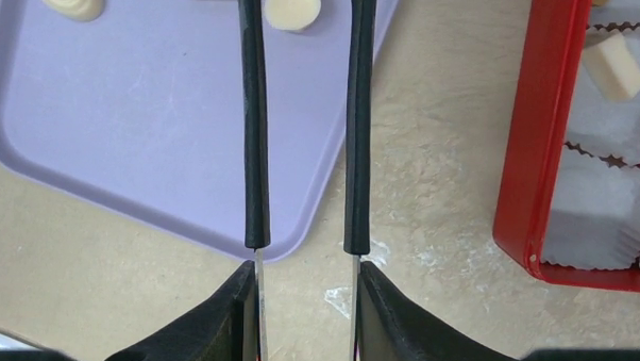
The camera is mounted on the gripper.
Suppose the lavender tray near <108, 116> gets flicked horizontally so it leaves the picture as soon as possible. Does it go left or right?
left
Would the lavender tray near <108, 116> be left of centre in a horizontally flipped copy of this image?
no
